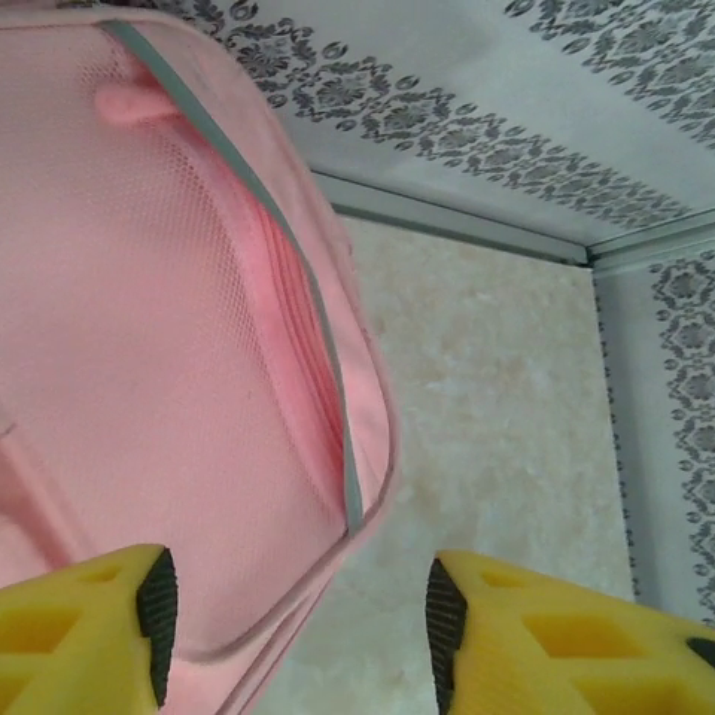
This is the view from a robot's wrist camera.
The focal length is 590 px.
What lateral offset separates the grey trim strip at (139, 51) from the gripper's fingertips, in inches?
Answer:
left by 2.4 inches
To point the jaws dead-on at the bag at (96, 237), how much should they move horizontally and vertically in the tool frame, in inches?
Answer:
left by 2.9 inches, up by 0.8 inches
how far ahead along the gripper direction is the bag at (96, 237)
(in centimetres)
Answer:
about 13.5 centimetres
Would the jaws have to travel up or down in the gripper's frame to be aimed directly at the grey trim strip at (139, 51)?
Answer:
up
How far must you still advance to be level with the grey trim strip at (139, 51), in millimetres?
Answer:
about 180 millimetres
